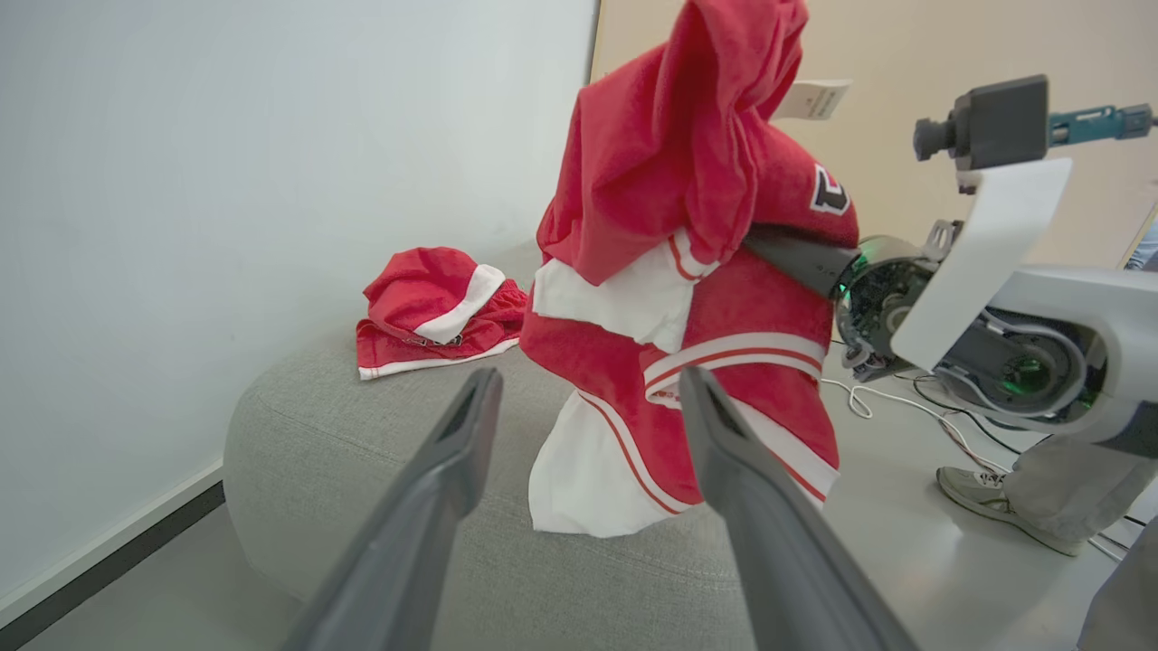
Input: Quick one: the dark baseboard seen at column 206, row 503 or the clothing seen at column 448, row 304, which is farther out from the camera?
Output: I'd go with the dark baseboard.
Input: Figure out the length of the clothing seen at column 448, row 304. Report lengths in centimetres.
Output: Somewhere around 16.7 cm.
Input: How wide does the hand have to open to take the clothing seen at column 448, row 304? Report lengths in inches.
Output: Something like 4.6 in.
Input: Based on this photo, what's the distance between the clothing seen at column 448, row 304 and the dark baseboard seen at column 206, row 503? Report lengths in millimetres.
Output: I get 544 mm.
